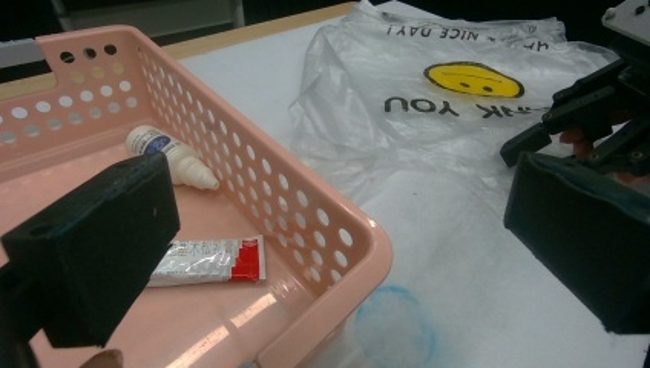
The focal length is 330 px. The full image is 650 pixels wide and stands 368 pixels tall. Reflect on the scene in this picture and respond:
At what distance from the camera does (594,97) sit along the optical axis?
25.2cm

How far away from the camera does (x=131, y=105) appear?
11.68 inches

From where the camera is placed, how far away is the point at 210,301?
0.622ft

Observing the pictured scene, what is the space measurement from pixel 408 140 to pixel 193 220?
0.651 ft

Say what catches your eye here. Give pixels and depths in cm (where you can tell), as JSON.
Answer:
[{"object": "red-and-white tube", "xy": [206, 259], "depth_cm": 19.7}, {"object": "small white dropper bottle", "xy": [169, 157]}]

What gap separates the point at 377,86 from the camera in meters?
0.38

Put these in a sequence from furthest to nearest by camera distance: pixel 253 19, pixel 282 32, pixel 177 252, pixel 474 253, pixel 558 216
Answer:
pixel 253 19 > pixel 282 32 > pixel 474 253 > pixel 177 252 > pixel 558 216

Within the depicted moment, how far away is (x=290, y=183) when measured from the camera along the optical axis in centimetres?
16.4

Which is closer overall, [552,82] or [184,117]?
[184,117]

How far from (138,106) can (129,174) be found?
0.900 feet

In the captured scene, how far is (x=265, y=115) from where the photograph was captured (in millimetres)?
332

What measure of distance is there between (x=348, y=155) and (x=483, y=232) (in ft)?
0.40

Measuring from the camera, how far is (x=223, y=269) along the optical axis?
0.639 feet

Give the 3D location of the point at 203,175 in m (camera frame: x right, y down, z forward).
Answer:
(-0.086, -0.006, 0.236)

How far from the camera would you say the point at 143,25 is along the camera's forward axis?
1438 millimetres

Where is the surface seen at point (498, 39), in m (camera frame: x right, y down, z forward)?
(0.249, -0.205, 0.467)

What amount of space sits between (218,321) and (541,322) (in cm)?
18.5

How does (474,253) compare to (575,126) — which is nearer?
(474,253)
